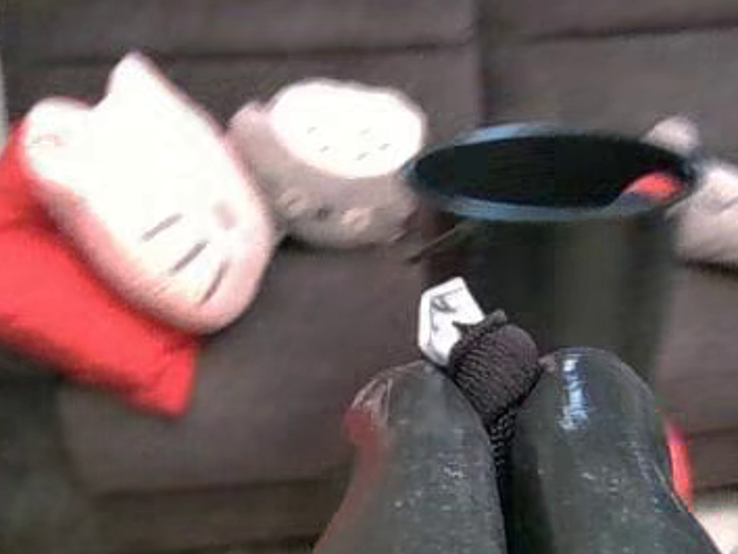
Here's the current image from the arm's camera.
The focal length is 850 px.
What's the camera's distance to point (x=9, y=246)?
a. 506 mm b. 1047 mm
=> b
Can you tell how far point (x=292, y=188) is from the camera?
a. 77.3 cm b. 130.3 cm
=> b
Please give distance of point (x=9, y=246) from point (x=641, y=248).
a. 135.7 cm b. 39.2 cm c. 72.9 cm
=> c
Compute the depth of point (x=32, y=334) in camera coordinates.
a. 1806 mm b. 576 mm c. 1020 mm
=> c
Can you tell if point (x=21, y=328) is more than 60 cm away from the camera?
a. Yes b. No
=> a
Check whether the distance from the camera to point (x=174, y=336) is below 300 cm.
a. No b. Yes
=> b
